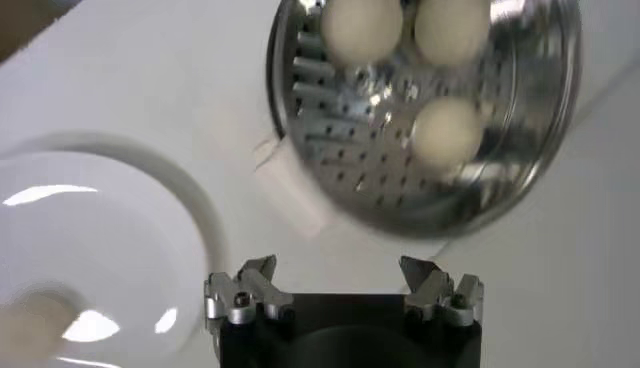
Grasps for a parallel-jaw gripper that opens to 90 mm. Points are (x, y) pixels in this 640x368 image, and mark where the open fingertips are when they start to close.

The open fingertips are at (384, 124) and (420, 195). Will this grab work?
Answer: No

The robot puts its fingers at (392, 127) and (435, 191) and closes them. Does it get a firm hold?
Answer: No

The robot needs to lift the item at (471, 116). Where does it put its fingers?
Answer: [[430, 97], [450, 173]]

